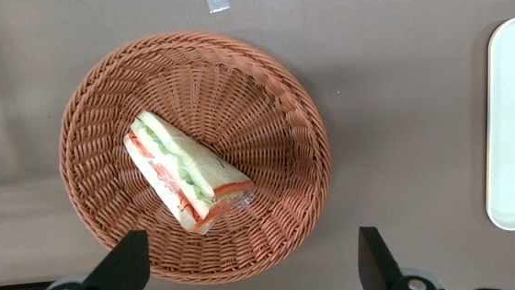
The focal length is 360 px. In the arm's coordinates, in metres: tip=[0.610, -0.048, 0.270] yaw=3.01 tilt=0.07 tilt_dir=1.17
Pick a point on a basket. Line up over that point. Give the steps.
Basket: at (284, 108)
Going straight down, the gripper lands at: (269, 97)
Gap right in the image ≈ 0.017 m
Gap up in the image ≈ -0.010 m
Image right, in the arm's axes = (cos(yaw), sin(yaw)) = (cos(3.01), sin(3.01)) = (-0.991, 0.131)
Image up, in the arm's axes = (-sin(yaw), cos(yaw)) = (-0.131, -0.991)
Move = gap right * image right + gap up * image up = 0.017 * (-0.991, 0.131) + (-0.010) * (-0.131, -0.991) = (-0.016, 0.012) m
Goal = tip + move = (0.610, -0.048) + (-0.016, 0.012) = (0.594, -0.036) m
Distance to move = sqrt((-0.016)^2 + 0.012^2) = 0.02000 m
Lined up to begin with (within 0.02 m)? 0.02000 >= 0.02, so no
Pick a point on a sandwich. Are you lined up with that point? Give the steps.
Sandwich: at (185, 171)
Going straight down, the gripper lands at: (269, 97)
Gap right in the image ≈ -0.079 m
Gap up in the image ≈ -0.053 m
Image right, in the arm's axes = (cos(yaw), sin(yaw)) = (cos(3.01), sin(3.01)) = (-0.991, 0.131)
Image up, in the arm's axes = (-sin(yaw), cos(yaw)) = (-0.131, -0.991)
Move = gap right * image right + gap up * image up = -0.079 * (-0.991, 0.131) + (-0.053) * (-0.131, -0.991) = (0.085, 0.042) m
Goal = tip + move = (0.610, -0.048) + (0.085, 0.042) = (0.695, -0.006) m
Distance to move = sqrt(0.085^2 + 0.042^2) = 0.095 m
Lined up (within 0.02 m)? 0.095 >= 0.02, so no
